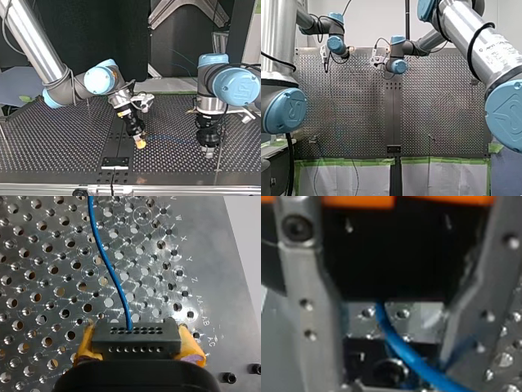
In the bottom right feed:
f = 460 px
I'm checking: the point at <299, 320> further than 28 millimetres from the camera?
yep
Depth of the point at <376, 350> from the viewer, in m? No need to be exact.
0.09 metres
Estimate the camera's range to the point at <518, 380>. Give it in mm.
232 millimetres
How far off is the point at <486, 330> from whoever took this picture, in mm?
67 millimetres
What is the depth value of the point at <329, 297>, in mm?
64 millimetres
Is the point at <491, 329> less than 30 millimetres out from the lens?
nope
